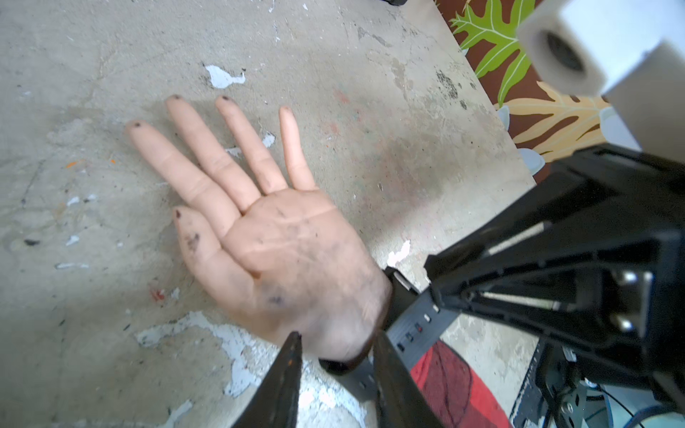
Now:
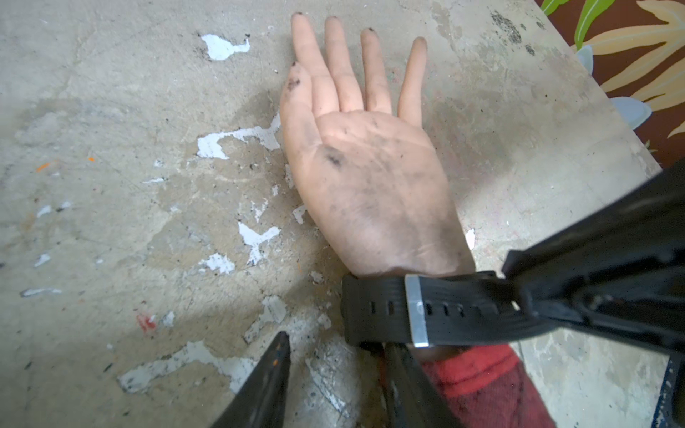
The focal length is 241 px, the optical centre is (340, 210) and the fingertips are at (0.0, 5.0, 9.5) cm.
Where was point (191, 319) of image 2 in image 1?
[193, 294]
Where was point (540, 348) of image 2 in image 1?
[450, 330]
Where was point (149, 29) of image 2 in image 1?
[162, 55]
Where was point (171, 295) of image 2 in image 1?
[177, 275]
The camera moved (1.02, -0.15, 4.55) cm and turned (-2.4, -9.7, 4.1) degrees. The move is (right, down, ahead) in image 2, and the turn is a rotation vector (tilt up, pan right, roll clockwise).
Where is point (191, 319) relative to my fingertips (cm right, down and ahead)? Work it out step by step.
Same point in image 1: (193, 294)
Lens distortion: small
With the camera's turn undone = (193, 294) rotated by (2.4, 9.7, -4.1) degrees = (251, 285)
Disparity in x = 251 - 191 = 60 px
Pixels from centre = 251 - 340 = -89 px
Depth = (focal length · move right - pixels from centre · move ahead) / disparity = (241 · 1.02 - (-89) · 4.55) / 60 = (245.82 - (-404.95)) / 60 = 650.77 / 60 = 10.8 cm
Right of the camera ≈ -6.7 cm
Down from the camera ≈ 4.6 cm
From the fingertips = (right, down, depth) - fingertips = (-6.7, 4.6, 10.8) - (0.0, 5.0, 9.5) = (-6.7, -0.4, 1.3) cm
If I closed now, would that point be between the fingertips? no
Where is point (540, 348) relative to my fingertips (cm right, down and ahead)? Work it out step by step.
Same point in image 1: (450, 330)
Lens distortion: small
With the camera's turn undone = (450, 330) rotated by (2.4, 9.7, -4.1) degrees = (510, 319)
Disparity in x = 510 - 540 = -30 px
Pixels from centre = 510 - 340 = 170 px
Depth = (focal length · move right - pixels from centre · move ahead) / disparity = (241 · 1.02 - 170 · 4.55) / (-30) = (245.82 - 773.5) / (-30) = -527.68 / (-30) = 17.6 cm
Right of the camera ≈ 14.7 cm
Down from the camera ≈ 9.5 cm
From the fingertips = (right, down, depth) - fingertips = (14.7, 9.5, 17.6) - (0.0, 5.0, 9.5) = (14.7, 4.5, 8.1) cm
If I closed now, would that point be between the fingertips? no
